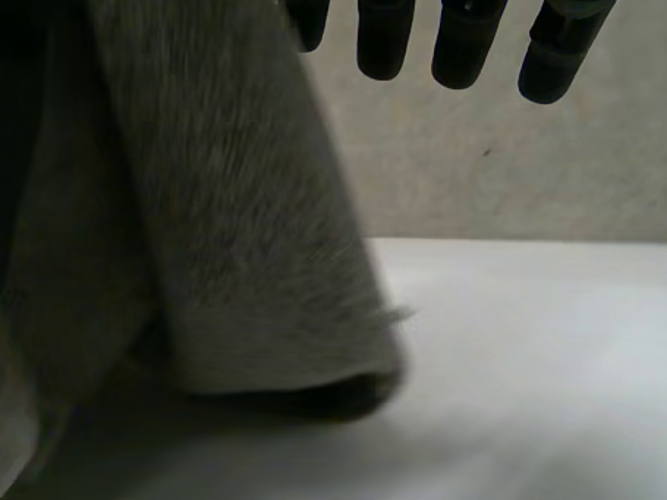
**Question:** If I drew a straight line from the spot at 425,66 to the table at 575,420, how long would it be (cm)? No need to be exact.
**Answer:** Approx. 53 cm.

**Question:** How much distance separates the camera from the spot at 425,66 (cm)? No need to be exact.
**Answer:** Approx. 70 cm.

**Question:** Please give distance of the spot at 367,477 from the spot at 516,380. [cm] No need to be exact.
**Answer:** Approx. 11 cm.

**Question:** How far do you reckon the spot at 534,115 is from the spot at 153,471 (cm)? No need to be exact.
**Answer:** Approx. 54 cm.

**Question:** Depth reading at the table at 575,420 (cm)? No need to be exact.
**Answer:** Approx. 25 cm.

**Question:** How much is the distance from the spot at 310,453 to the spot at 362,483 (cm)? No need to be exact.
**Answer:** Approx. 3 cm.

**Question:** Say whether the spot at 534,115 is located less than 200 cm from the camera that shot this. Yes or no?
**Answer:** Yes.

